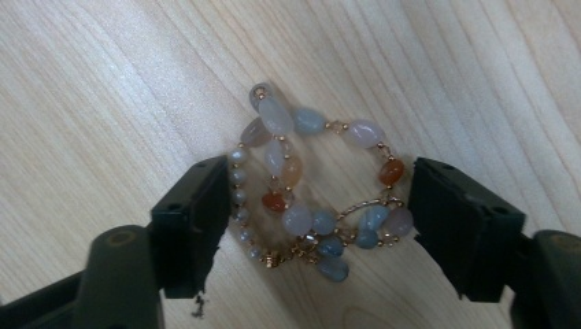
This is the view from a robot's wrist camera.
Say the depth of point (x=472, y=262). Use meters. 0.065
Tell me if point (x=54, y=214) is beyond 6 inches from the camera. No.
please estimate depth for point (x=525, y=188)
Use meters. 0.105
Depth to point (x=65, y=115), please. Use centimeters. 10.1
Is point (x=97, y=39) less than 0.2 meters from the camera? Yes.
